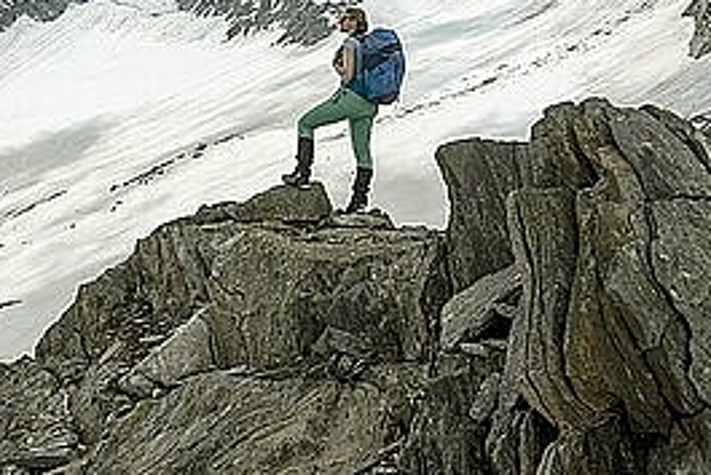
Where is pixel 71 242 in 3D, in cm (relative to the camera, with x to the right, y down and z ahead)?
(-1413, 28, 5466)

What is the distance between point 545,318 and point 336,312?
10.3 feet

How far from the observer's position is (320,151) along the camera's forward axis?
58.5m

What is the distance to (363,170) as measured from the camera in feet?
46.4

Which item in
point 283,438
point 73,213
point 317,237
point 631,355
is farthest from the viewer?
point 73,213

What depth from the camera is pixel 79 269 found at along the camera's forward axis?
47.7 meters

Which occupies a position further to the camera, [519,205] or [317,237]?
[317,237]

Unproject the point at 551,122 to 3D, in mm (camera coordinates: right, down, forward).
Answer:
(1522, -913, 9074)

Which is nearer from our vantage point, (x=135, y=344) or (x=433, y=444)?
(x=433, y=444)

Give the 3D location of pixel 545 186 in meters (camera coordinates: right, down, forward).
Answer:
(1.46, -0.40, 9.00)

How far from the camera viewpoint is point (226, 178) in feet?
202

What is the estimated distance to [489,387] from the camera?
8872mm

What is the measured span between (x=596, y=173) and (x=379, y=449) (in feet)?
9.20

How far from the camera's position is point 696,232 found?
808 centimetres

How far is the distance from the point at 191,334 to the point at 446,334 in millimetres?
3189

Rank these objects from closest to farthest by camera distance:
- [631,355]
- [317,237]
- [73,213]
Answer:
1. [631,355]
2. [317,237]
3. [73,213]

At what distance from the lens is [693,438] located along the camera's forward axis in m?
7.54

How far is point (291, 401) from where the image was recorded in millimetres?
10098

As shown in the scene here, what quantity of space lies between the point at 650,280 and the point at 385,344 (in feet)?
11.0

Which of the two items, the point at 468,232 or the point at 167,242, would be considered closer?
the point at 468,232

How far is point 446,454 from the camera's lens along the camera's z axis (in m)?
8.80

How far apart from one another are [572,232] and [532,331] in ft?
2.54

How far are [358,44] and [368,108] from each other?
768 millimetres
